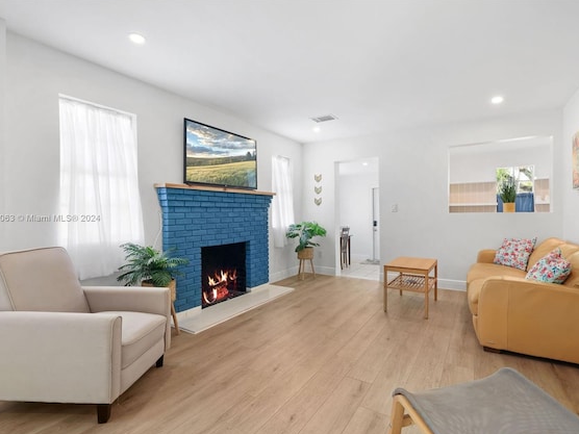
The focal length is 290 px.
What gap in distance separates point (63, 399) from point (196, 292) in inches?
74.8

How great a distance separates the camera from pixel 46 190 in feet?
8.24

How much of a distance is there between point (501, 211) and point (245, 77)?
4.06m

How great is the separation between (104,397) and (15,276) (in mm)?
954

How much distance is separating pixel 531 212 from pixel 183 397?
4738 mm

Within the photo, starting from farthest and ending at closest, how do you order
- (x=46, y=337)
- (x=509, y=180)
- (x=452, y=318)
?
(x=509, y=180) → (x=452, y=318) → (x=46, y=337)

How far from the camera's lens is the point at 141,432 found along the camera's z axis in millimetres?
1612

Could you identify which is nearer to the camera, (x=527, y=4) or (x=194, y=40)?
(x=527, y=4)

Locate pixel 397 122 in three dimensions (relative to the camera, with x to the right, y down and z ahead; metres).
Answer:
(1.68, -1.46, 4.49)

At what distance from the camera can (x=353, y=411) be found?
1.74m

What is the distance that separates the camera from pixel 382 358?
93.6 inches

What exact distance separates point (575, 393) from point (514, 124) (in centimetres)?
356

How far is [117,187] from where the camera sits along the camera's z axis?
9.77ft

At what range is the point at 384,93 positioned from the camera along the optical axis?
3412mm

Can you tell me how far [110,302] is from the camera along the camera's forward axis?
2295mm

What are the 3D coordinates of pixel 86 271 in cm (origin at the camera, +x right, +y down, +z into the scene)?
(-181, 49, 271)

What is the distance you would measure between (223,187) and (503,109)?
3.92m

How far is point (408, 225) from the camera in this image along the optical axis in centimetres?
481

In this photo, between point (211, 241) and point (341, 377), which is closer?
point (341, 377)

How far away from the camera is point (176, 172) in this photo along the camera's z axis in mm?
3531

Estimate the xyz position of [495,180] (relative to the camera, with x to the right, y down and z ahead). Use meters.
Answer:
(4.33, -0.76, 6.01)

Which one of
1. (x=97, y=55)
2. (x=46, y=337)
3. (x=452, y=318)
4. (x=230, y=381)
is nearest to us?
(x=46, y=337)

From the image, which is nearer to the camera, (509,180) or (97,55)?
(97,55)
